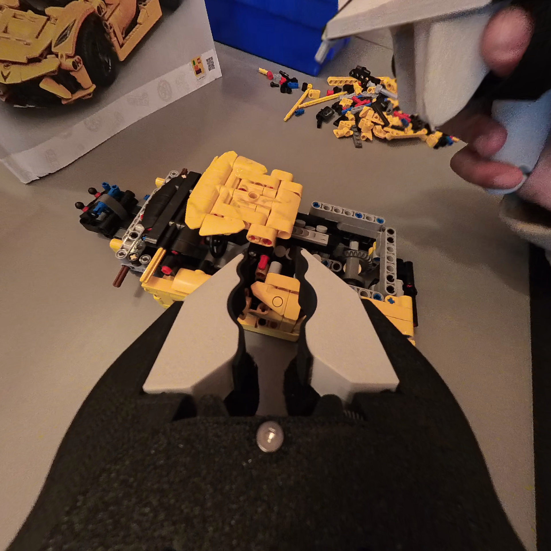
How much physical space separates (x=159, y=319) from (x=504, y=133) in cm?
20.4

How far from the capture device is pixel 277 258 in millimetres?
149

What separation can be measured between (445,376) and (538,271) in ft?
0.49

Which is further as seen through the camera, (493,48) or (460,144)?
(460,144)

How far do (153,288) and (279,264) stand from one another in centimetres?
7.6

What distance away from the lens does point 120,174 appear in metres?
0.22

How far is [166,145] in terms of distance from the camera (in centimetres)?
24.6

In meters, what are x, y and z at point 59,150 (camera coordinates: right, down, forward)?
(-0.195, -0.113, 0.208)

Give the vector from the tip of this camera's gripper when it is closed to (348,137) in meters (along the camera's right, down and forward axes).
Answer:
(0.091, -0.158, 0.135)

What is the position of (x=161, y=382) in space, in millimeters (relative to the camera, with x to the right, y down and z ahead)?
(-31, 30, 64)

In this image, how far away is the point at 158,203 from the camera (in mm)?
157

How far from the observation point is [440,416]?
5.7 cm

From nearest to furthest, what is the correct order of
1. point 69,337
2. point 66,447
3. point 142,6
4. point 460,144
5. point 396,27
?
1. point 66,447
2. point 396,27
3. point 69,337
4. point 142,6
5. point 460,144

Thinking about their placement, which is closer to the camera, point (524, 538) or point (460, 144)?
point (524, 538)

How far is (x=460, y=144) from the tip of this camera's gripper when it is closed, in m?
0.33

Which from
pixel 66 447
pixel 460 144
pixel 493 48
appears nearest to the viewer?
pixel 66 447

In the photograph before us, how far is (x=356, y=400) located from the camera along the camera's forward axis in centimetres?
6.2

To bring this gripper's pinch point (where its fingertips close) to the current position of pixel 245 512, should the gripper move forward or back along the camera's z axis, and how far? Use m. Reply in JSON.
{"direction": "back", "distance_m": 0.113}

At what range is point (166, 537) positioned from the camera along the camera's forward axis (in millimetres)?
38

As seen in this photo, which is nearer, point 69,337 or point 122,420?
point 122,420

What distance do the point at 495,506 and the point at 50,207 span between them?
0.30 meters

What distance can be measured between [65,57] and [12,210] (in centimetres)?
13.0

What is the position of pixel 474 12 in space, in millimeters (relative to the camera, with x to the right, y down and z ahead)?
(81, -107, 94)

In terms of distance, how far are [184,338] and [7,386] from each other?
0.15 m

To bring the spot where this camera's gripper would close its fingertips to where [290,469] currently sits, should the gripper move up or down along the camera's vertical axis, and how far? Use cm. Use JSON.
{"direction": "down", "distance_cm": 5.2}

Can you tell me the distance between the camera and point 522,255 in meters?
0.23

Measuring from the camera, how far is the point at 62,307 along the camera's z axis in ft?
0.53
